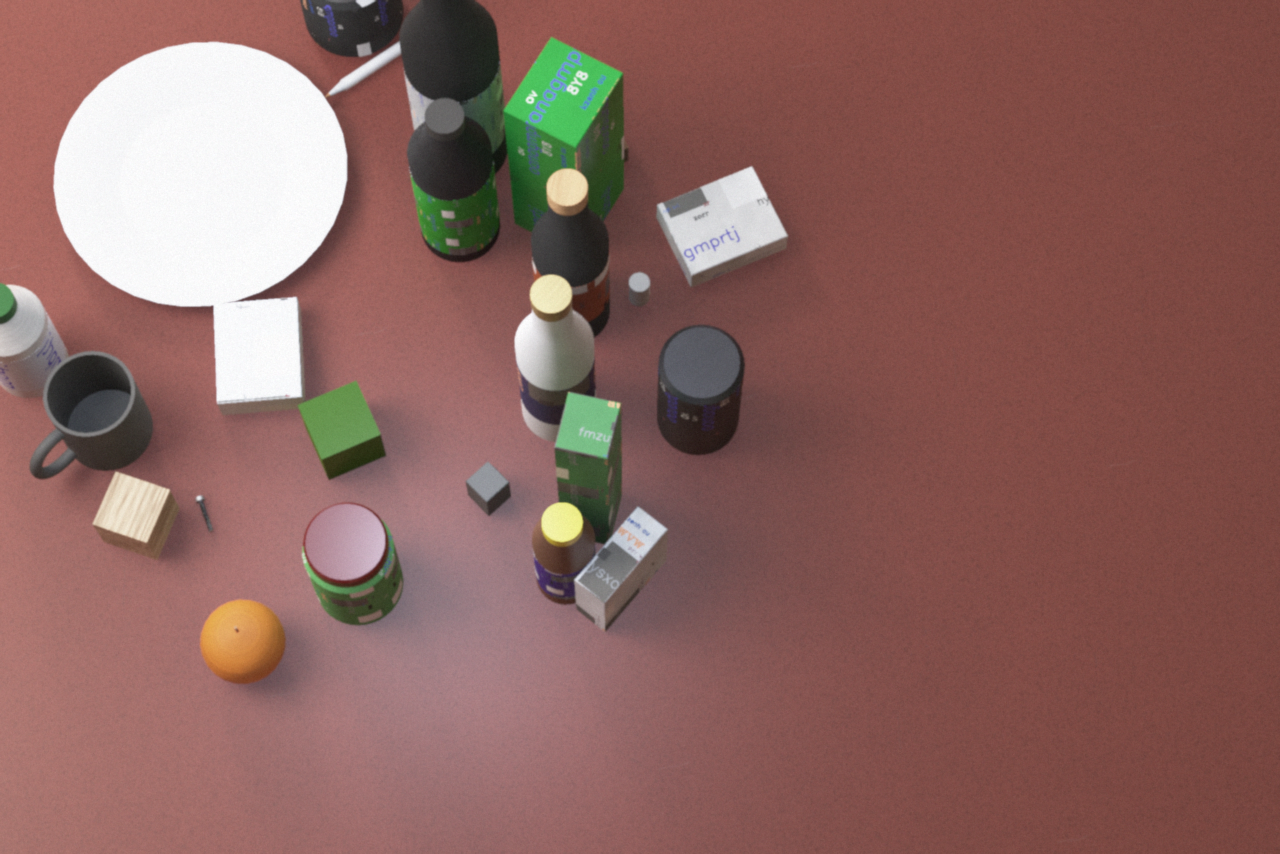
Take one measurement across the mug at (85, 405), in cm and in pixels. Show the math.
Physical size ≈ 9.3 cm
Endpoints: (79, 353), (94, 468)
Apparent size = √((94 − 79)² + (468 − 353)²) = 116 px
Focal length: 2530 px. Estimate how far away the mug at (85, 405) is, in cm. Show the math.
Distance = focal length × physical size ÷ apparent size = 2530 × 9.3 ÷ 116 = 202.8 cm
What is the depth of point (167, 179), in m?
2.11
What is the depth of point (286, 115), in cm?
212.6
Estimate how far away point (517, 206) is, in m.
2.07
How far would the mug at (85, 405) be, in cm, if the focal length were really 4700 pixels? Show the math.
Distance = focal length × physical size ÷ apparent size = 4700 × 9.3 ÷ 116 = 376.8 cm
